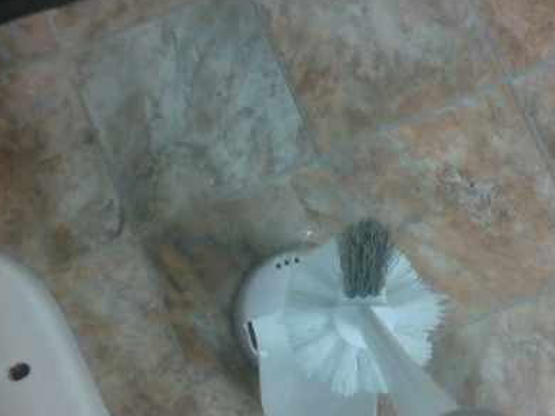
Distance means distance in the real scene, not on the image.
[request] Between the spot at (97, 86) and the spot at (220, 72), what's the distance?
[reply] 12.6 cm
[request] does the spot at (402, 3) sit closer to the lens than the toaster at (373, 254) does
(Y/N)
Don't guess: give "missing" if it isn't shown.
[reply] missing
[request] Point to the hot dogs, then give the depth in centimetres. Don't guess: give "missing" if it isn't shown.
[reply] missing
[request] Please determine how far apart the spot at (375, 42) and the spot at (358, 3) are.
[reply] 4.4 cm
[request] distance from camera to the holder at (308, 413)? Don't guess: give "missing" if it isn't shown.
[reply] 69.8 cm
